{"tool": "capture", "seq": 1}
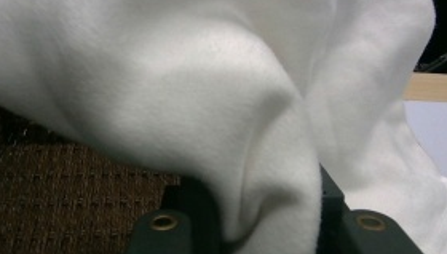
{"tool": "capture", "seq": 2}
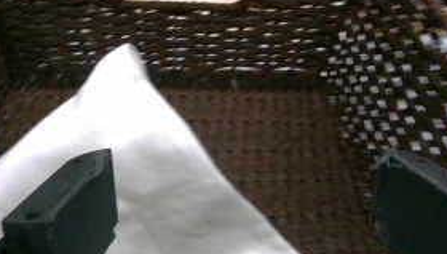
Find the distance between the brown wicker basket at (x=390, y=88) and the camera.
21.0 centimeters
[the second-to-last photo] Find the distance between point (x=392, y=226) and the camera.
7.1 centimeters
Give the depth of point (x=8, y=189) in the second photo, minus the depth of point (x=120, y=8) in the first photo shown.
8.1 centimeters
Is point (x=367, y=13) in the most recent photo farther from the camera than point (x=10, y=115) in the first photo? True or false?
false
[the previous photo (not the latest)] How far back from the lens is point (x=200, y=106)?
7.3 centimeters
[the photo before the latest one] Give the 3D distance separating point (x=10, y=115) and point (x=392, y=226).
30.0 centimeters
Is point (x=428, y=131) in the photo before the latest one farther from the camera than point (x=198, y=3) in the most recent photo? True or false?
true
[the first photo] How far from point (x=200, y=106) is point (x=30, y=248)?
20.7 centimeters
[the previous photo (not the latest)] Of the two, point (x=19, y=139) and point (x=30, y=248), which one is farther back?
point (x=19, y=139)
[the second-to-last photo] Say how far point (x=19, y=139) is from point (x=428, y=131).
41.6 centimeters
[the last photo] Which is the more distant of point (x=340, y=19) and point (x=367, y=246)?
point (x=340, y=19)
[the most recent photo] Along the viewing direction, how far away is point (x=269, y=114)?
27.5 centimeters
